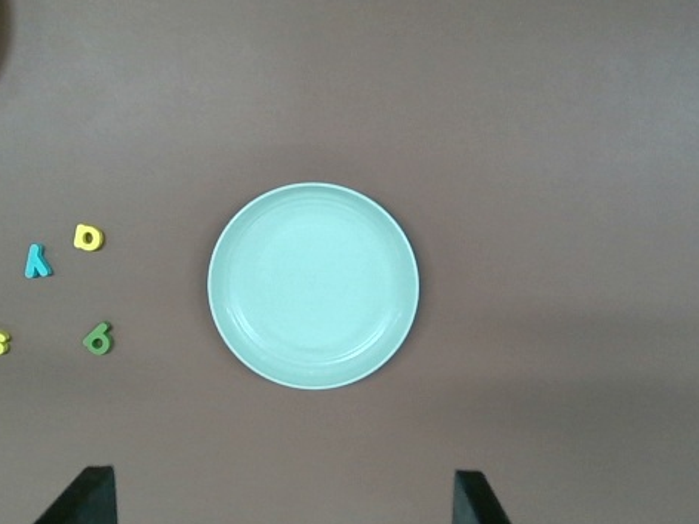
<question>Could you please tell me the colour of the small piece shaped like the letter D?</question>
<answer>The D-shaped piece is yellow.</answer>
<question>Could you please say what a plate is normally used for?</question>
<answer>Serving or holding food</answer>
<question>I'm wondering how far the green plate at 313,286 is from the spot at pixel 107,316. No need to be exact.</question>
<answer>About 21 cm</answer>
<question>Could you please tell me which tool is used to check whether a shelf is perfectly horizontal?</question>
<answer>A spirit level</answer>
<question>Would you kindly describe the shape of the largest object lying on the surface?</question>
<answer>It is round.</answer>
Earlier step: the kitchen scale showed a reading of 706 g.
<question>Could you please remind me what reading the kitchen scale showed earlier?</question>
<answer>706 g</answer>
